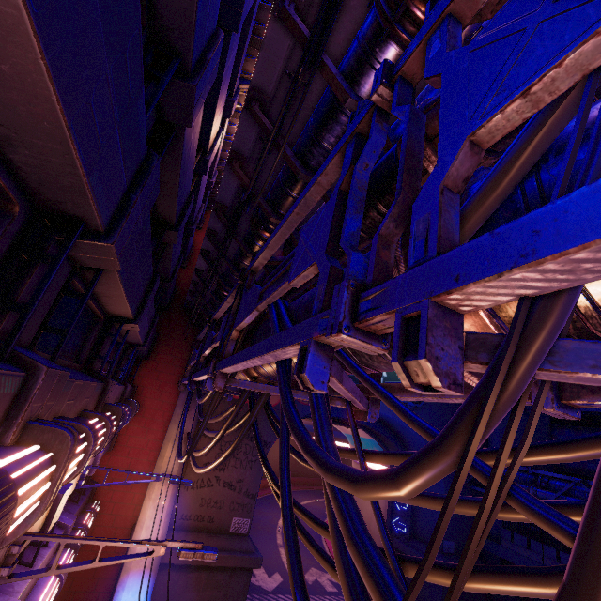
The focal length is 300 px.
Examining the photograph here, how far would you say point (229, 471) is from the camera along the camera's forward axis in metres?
15.5

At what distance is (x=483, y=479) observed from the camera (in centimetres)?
142

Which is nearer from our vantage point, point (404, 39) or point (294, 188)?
point (404, 39)

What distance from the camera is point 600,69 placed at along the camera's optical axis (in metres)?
1.10

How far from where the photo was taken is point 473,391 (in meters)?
1.16

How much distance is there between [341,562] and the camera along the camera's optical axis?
2.48 metres

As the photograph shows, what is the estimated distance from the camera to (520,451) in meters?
1.30

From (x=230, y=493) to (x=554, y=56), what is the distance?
18325 millimetres

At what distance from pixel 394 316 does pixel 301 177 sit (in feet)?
14.4

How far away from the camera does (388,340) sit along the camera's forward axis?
1790mm

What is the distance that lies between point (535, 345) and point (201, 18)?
565 centimetres

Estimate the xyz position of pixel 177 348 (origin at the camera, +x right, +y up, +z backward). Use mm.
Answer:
(-7309, -2884, -17922)

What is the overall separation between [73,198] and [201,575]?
17.3m

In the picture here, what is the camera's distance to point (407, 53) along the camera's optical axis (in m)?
2.38

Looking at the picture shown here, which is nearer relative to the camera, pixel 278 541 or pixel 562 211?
pixel 562 211

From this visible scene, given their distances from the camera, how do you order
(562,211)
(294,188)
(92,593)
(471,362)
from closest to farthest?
(562,211) < (471,362) < (294,188) < (92,593)

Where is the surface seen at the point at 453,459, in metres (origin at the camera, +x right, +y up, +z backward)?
(0.59, -0.61, -1.16)

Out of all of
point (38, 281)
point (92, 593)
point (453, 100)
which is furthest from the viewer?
point (92, 593)

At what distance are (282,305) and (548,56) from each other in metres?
3.83

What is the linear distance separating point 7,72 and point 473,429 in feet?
9.99

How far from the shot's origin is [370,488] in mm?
1460

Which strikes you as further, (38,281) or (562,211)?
(38,281)

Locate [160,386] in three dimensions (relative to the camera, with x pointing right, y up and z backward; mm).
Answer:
(-7949, -4865, -17016)
